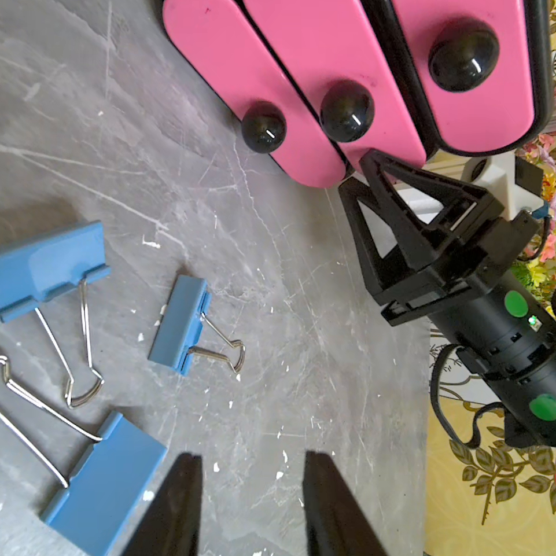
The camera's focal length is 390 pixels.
Input: Would you need to subtract from the blue binder clip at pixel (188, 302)'s x-coordinate to reach the centre's x?
Output: No.
Input: From the viewpoint of someone looking back toward the camera, is the blue binder clip left of the knob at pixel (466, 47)?
Output: No.
Input: Which half of the picture (left or right) would you mask so that the knob stays visible?
Output: Left.
